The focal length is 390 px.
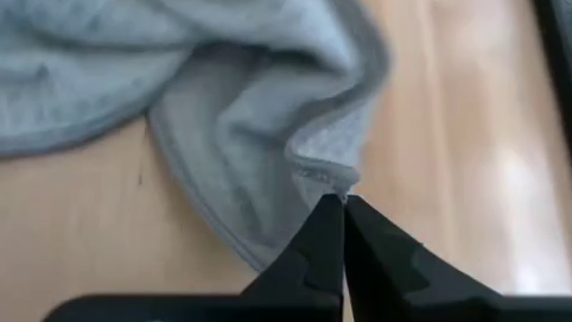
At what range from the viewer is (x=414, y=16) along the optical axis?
23.2cm

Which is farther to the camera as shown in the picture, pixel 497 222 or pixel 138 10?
pixel 497 222

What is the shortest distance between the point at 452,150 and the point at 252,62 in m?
0.129

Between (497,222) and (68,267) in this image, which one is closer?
(68,267)

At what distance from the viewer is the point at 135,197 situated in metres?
0.128

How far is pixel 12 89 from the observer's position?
0.378 feet

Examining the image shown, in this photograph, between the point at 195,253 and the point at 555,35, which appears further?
the point at 555,35

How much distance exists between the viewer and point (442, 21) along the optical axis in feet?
0.804

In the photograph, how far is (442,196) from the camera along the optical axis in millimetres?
201

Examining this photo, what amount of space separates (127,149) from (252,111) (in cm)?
4.4

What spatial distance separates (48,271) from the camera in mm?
111

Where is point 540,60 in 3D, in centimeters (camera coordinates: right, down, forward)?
(20.4, -8.1, 30.1)

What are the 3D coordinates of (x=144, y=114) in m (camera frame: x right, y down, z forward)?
(-0.050, -0.016, 0.137)

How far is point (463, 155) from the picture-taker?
0.719 ft

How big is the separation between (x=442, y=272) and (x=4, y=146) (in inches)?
4.70

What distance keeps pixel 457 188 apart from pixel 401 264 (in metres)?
0.160

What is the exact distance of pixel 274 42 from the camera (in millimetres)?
141

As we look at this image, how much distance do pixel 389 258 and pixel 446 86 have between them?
7.46 inches

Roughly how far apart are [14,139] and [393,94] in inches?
6.50

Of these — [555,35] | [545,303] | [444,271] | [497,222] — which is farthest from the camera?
[555,35]

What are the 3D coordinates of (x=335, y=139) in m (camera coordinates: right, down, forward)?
(0.017, -0.008, 0.135)

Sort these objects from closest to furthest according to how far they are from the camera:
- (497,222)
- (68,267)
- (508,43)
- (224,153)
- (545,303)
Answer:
(545,303)
(68,267)
(224,153)
(497,222)
(508,43)

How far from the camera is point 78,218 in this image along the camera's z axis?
11.8 centimetres
